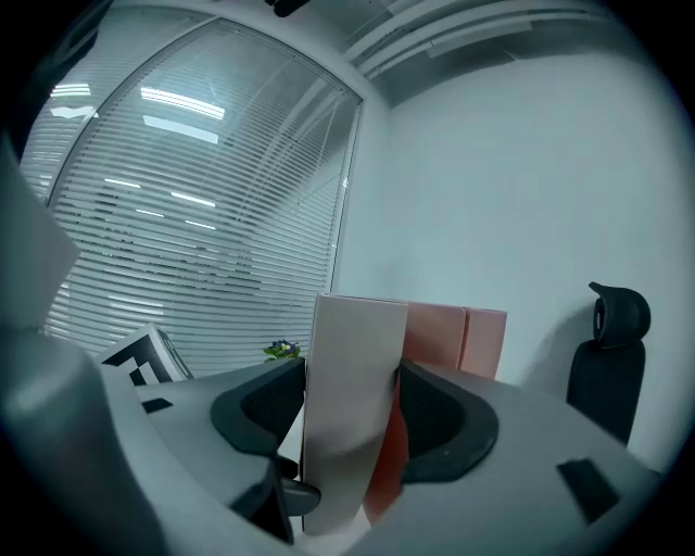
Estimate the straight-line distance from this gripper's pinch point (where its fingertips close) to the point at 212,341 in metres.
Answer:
0.52

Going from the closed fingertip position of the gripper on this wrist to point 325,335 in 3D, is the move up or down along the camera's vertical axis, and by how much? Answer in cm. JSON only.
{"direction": "up", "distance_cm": 2.4}

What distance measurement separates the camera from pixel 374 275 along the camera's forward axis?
838 mm

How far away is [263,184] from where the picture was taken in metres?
0.50

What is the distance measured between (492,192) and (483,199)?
4.8cm

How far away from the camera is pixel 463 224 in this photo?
0.59m

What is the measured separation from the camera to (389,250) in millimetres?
828

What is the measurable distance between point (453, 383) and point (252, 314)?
573mm

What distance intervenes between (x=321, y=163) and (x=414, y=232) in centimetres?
54.3

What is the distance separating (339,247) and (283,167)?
39.3cm

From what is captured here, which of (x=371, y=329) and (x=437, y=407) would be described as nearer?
(x=437, y=407)

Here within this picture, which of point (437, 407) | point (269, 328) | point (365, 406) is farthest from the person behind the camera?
point (269, 328)

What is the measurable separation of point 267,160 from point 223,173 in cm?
17.3

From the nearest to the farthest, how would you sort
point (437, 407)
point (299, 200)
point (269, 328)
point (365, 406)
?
point (437, 407) → point (365, 406) → point (269, 328) → point (299, 200)

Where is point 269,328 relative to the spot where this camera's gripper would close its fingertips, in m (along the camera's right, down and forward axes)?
(-0.271, 0.123, 0.424)

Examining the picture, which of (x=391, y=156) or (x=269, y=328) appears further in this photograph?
(x=391, y=156)

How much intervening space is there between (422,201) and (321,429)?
89.3 cm

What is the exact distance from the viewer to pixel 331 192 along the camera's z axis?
720mm

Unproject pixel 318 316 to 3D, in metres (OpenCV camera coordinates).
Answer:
(-0.015, 0.019, 0.080)

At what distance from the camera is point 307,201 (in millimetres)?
634

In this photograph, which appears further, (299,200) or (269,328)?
(299,200)

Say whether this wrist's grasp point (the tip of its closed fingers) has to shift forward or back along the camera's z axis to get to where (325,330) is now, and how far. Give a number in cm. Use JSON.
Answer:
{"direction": "back", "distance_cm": 2.7}

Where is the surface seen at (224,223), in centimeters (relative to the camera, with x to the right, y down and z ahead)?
(-38.7, -17.2, 42.3)

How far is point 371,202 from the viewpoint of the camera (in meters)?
0.82

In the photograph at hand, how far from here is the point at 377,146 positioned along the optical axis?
86.0 centimetres

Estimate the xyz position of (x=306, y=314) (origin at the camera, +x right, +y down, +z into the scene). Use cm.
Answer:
(-17.0, 14.5, 64.1)

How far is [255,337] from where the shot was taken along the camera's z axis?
492 millimetres
